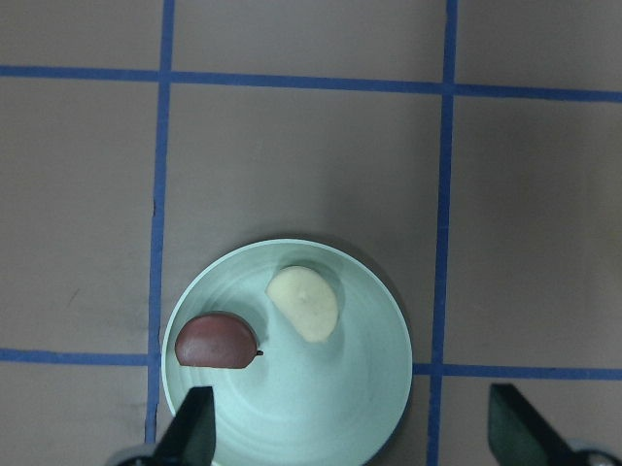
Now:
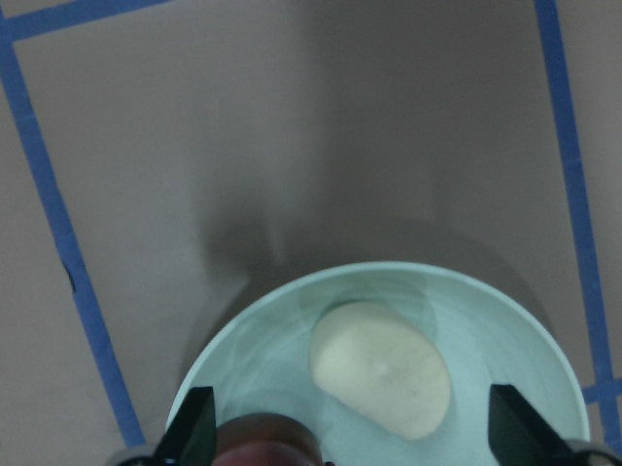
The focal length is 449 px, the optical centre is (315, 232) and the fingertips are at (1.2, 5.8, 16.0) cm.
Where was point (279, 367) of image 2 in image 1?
[249, 293]
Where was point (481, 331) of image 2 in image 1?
[368, 306]
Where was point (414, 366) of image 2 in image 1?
[320, 299]
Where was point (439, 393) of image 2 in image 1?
[329, 320]
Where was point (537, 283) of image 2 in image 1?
[407, 291]
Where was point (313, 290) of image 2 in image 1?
[281, 249]
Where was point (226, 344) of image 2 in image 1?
[225, 265]
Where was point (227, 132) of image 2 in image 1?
[263, 157]
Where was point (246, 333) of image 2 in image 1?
[238, 263]
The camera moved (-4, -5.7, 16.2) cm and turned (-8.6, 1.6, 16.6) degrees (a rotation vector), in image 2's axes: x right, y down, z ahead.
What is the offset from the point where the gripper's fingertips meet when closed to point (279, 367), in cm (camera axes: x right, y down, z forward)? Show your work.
Same point in image 1: (249, 293)
Lens distortion: small
Without the rotation = (249, 293) rotated by (8.6, -1.6, -16.6) degrees = (248, 244)
Disparity in y = 244 - 367 = -123 px
Pixels from centre = 244 - 232 = 12 px
Depth = (focal length × move down - pixels from centre × move ahead) / disparity = (449 × (-5.7) - 12 × 16.2) / (-123) = (-2559.3 - 194.4) / (-123) = -2753.7 / (-123) = 22.4 cm
Right of the camera = (x - centre x) × depth / focal length = (279 - 315) × 22.4 / 449 = -1.8 cm
Down from the camera = (y - centre y) × depth / focal length = (367 - 232) × 22.4 / 449 = 6.7 cm
Offset = (right, down, depth) - fingertips = (-1.8, 6.7, 22.4) - (1.2, 5.8, 16.0) = (-3.0, 0.9, 6.4) cm
Between the fingers? no
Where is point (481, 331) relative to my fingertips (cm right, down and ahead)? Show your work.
Same point in image 1: (368, 306)
Lens distortion: small
Without the rotation = (368, 306) rotated by (8.6, -1.6, -16.6) degrees = (364, 223)
Disparity in x = 364 - 481 = -117 px
Pixels from centre = 364 - 315 = 49 px
Depth = (focal length × move right - pixels from centre × move ahead) / disparity = (449 × (-4) - 49 × 16.2) / (-117) = (-1796 - 793.8) / (-117) = -2589.8 / (-117) = 22.1 cm
Right of the camera = (x - centre x) × depth / focal length = (481 - 315) × 22.1 / 449 = 8.2 cm
Down from the camera = (y - centre y) × depth / focal length = (331 - 232) × 22.1 / 449 = 4.9 cm
Offset = (right, down, depth) - fingertips = (8.2, 4.9, 22.1) - (1.2, 5.8, 16.0) = (7.0, -0.9, 6.1) cm
Between the fingers? no
